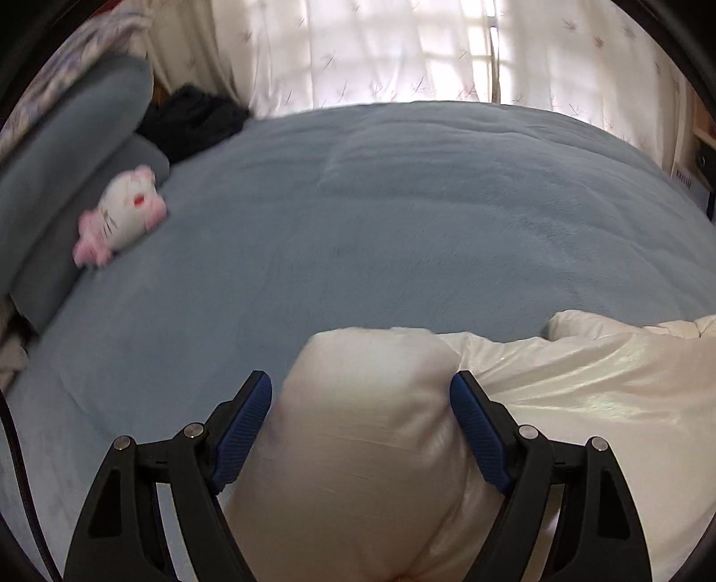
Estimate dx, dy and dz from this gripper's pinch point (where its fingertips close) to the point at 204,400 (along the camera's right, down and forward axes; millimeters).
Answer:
(-98, 28, 26)

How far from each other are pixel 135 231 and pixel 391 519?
454mm

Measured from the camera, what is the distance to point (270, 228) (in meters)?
0.26

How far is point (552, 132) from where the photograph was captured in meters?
0.37

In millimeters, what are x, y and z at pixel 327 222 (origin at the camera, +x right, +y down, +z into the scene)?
(-25, -76, 251)

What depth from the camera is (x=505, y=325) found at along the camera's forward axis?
0.16 m

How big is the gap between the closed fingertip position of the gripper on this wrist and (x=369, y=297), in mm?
76

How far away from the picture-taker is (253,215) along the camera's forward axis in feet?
0.92

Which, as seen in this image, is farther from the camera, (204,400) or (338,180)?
(338,180)

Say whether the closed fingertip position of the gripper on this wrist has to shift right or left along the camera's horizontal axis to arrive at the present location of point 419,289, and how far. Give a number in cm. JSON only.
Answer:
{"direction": "right", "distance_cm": 4.5}

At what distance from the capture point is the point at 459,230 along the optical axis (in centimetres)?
21.9

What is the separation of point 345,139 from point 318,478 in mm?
403

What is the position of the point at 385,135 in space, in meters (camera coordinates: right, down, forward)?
(0.044, -0.242, 0.346)

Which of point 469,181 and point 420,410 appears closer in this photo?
point 420,410

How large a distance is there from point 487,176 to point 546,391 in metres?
0.23

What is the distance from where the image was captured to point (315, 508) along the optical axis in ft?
0.27

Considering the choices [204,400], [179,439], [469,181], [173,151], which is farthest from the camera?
[173,151]

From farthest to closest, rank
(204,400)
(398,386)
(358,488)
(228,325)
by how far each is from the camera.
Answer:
1. (228,325)
2. (204,400)
3. (398,386)
4. (358,488)

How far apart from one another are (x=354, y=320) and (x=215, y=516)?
151 mm

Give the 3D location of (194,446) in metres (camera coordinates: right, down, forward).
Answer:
(-0.046, 0.040, 0.062)

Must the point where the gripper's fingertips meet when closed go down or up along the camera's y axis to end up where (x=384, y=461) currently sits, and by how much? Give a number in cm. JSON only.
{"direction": "down", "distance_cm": 2.4}

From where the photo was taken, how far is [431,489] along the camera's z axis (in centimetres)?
8.5

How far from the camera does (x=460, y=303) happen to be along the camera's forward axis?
0.587ft

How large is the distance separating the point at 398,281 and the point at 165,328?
200 mm

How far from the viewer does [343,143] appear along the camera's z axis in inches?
13.60

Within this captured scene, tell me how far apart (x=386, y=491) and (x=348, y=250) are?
18.1 centimetres

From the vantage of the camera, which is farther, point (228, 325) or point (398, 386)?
point (228, 325)
